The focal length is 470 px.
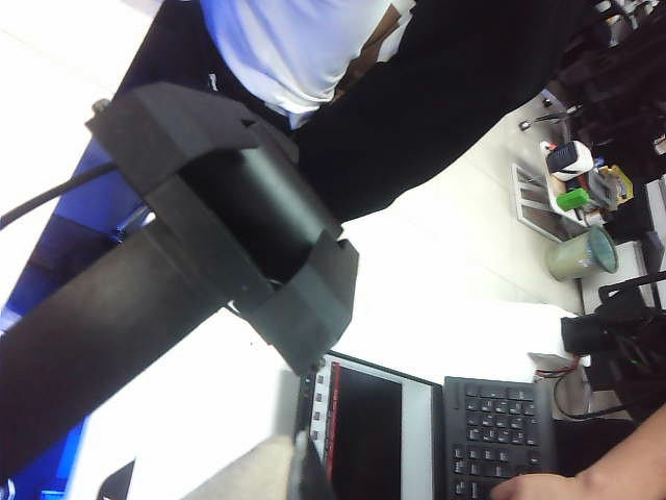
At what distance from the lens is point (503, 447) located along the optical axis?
51.0 centimetres

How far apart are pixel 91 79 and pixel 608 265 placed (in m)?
1.29

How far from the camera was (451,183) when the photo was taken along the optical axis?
129.0 cm

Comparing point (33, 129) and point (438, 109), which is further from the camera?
point (438, 109)

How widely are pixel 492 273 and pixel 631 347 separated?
75.7 centimetres

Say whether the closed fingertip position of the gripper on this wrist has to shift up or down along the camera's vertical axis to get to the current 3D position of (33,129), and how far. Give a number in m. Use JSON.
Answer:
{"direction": "up", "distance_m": 0.162}

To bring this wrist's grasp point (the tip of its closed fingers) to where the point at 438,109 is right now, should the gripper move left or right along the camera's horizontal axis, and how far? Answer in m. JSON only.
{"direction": "right", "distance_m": 0.140}

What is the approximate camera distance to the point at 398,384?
50.6 centimetres

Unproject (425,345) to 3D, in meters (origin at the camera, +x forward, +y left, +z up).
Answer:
(0.562, -0.099, -0.112)

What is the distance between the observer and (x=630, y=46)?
4.714ft

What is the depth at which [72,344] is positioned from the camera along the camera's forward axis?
0.14 meters

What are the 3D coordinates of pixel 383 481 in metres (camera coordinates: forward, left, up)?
(0.455, -0.040, -0.221)

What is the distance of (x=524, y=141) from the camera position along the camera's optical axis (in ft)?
5.36

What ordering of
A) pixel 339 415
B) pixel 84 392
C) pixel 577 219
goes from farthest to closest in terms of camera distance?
1. pixel 577 219
2. pixel 339 415
3. pixel 84 392

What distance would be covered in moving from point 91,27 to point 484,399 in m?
0.63

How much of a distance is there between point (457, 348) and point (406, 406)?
10.8 cm

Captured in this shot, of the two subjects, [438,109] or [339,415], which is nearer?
[339,415]

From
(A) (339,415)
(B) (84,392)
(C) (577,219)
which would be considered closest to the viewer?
(B) (84,392)

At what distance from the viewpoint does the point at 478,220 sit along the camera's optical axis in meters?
1.31

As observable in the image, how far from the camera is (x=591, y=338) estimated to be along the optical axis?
55.0 centimetres

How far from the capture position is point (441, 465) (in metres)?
0.51

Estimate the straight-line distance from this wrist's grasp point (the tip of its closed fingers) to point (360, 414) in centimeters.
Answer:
38.7

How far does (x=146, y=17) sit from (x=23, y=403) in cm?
61.7

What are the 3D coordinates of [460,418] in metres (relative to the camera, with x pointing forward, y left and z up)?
(0.523, -0.131, -0.184)

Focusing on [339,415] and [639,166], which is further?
[639,166]

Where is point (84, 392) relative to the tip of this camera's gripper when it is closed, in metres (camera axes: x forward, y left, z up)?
(0.050, 0.069, -0.005)

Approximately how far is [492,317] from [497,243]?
80.2cm
